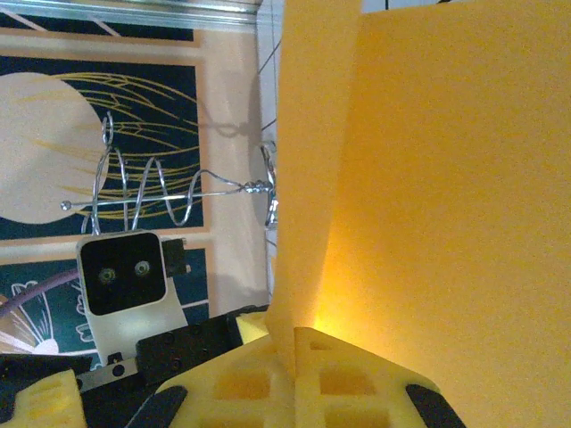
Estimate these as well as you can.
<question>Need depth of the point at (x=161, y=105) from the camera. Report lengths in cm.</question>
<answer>around 65.3cm</answer>
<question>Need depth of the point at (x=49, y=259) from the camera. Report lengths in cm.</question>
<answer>around 62.4cm</answer>
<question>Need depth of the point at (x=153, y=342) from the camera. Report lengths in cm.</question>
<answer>around 19.1cm</answer>
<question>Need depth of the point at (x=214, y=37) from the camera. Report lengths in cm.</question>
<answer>around 66.6cm</answer>
